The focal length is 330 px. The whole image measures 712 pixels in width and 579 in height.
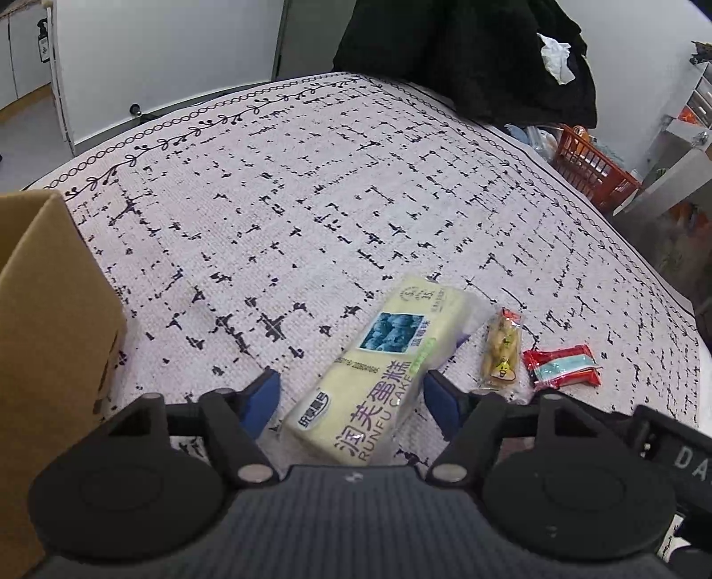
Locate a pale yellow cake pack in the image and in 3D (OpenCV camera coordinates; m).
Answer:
(378,369), at (0.011, 0.032, 0.141)

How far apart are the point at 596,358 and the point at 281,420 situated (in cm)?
23.0

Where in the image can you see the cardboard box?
(53, 321)

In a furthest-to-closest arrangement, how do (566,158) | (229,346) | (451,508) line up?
1. (566,158)
2. (229,346)
3. (451,508)

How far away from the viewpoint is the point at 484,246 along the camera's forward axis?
0.241m

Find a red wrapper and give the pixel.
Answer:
(561, 365)

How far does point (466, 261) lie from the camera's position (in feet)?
0.749

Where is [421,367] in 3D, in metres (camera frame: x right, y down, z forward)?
(0.030, 0.031, 0.141)

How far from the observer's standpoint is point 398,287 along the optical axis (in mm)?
201

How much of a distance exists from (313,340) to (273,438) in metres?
0.056

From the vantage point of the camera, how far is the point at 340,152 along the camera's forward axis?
0.899 ft

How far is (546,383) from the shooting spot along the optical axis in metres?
0.173

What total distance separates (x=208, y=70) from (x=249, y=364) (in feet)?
4.418

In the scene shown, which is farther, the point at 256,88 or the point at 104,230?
the point at 256,88

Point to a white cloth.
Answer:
(311,214)

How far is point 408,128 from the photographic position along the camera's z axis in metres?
0.322

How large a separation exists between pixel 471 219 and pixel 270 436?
0.724 ft

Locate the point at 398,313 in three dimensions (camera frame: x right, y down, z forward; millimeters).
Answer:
(24, 9, 171)

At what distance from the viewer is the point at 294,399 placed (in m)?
0.153

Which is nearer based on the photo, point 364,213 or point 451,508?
point 451,508

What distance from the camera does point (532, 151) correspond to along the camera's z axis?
375 millimetres
